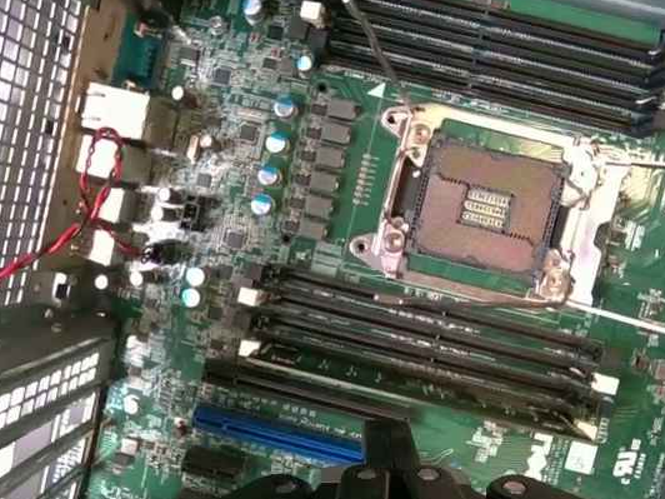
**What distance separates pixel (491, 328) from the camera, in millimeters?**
Maybe 205 mm.

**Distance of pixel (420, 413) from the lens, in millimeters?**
About 214 mm.

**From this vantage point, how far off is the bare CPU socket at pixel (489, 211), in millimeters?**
Somewhere near 208 mm.

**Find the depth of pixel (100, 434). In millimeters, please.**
Its depth is about 225 mm.

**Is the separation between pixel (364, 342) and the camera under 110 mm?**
no

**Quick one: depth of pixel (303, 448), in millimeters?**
I'd estimate 208 mm.

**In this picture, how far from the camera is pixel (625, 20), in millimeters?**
Pixel (625, 20) sits about 199 mm away.

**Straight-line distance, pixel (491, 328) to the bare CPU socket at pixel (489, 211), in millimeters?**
roughly 49 mm

